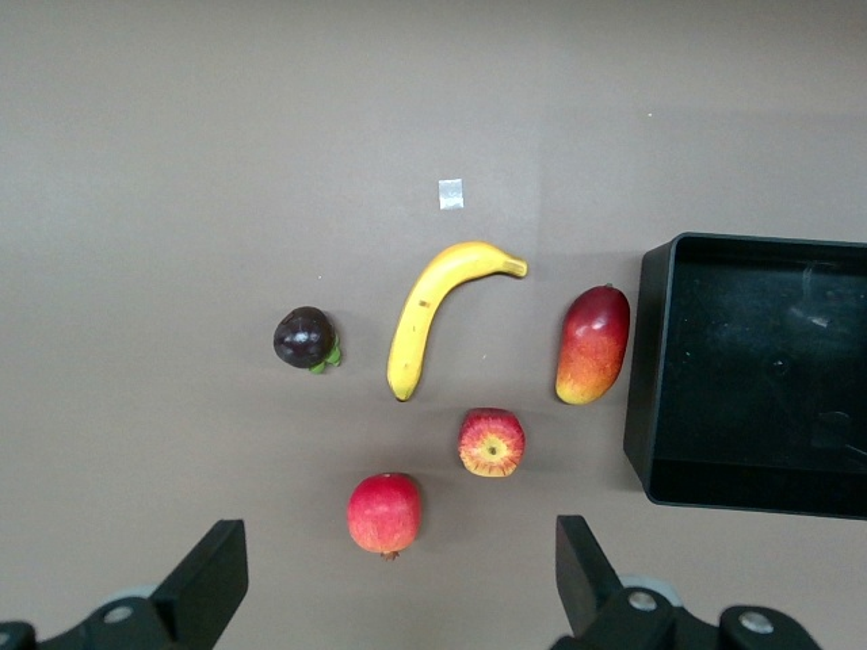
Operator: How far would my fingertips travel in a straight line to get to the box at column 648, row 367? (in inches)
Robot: 15.0 in, roughly.
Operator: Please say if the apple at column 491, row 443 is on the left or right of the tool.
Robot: Right!
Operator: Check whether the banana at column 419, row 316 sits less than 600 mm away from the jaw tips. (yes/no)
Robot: Yes
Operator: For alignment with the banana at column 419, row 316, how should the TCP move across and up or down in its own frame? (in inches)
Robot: You'd move 0.3 in to the left and 1.8 in up.
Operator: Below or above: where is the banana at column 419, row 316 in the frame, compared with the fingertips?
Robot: The banana at column 419, row 316 appears above the fingertips in the frame.
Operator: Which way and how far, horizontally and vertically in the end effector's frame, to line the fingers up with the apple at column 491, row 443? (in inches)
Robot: The alignment correction needed for the apple at column 491, row 443 in the gripper's own frame is 2.4 in to the right and 3.0 in down.
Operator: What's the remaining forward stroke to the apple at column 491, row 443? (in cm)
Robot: 33.8 cm in the pointing direction.
